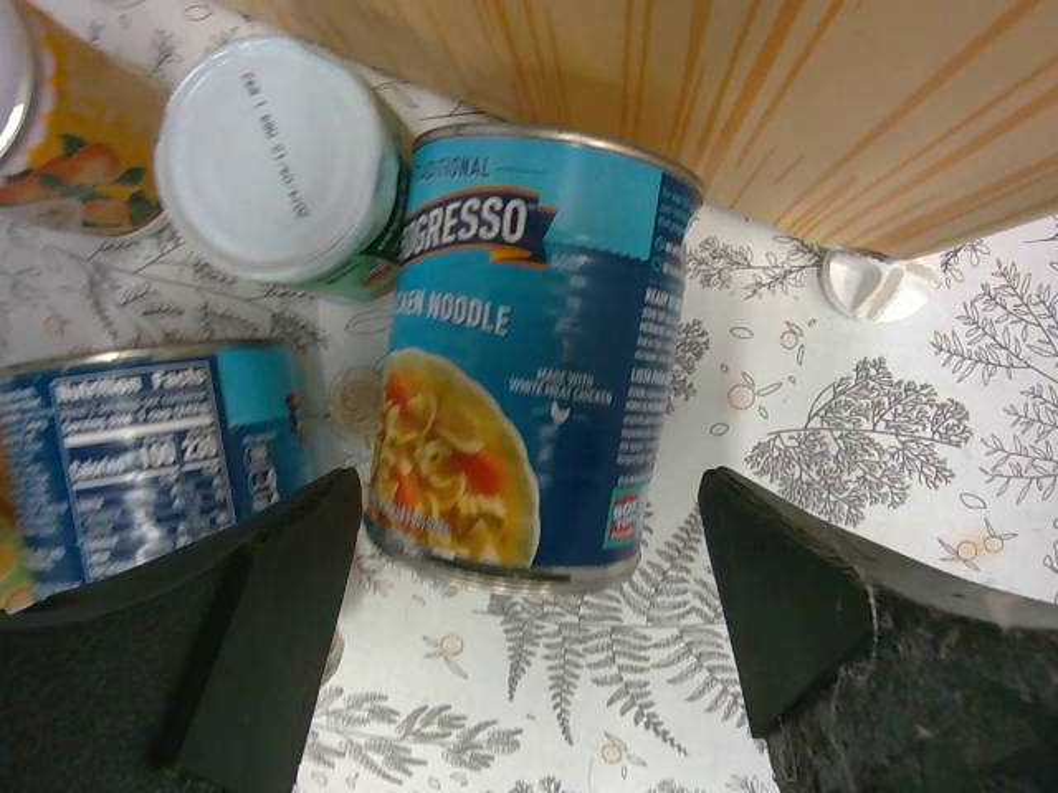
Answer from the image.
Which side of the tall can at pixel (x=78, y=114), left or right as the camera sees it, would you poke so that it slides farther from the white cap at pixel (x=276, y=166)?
Right.
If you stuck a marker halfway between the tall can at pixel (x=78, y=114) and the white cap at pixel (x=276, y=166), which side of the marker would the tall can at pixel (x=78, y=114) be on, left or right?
Left.
